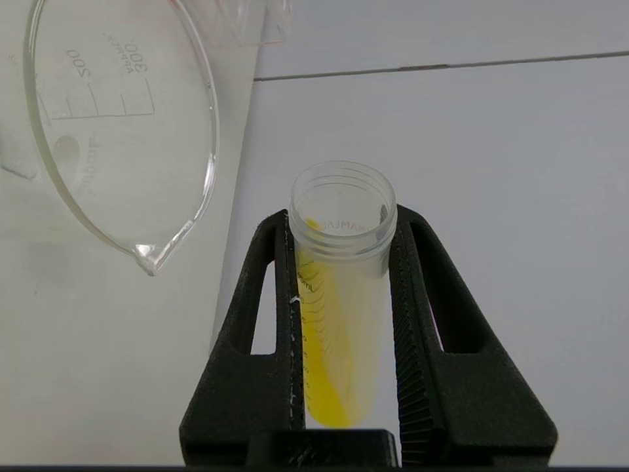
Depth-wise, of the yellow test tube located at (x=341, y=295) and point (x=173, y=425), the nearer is the yellow test tube located at (x=341, y=295).
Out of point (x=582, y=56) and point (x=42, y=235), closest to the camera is point (x=42, y=235).
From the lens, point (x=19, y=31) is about 7.3 in away.
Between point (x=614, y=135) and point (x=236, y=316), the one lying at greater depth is point (x=614, y=135).
